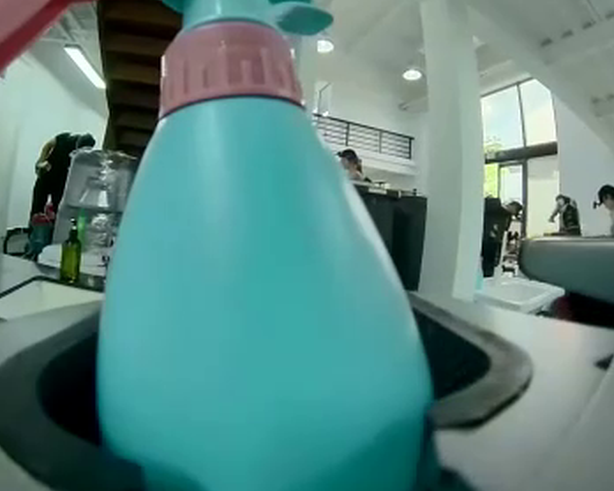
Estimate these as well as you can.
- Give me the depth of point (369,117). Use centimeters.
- The depth is 652.2 cm.
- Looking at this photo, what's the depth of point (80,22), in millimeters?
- Looks like 1410 mm.
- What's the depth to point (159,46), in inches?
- Around 58.2 in.
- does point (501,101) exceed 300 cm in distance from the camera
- yep
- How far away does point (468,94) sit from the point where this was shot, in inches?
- Looks like 47.8 in.
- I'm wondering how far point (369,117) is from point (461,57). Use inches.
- Close to 232.2 in.
